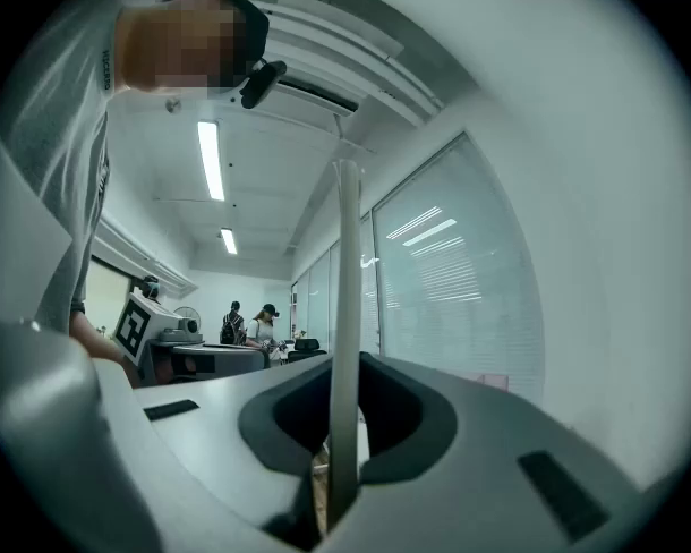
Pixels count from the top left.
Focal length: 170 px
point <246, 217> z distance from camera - 3.4 metres
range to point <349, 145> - 2.0 metres
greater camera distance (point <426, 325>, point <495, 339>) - Point <426, 325>
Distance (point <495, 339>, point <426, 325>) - 0.4 metres
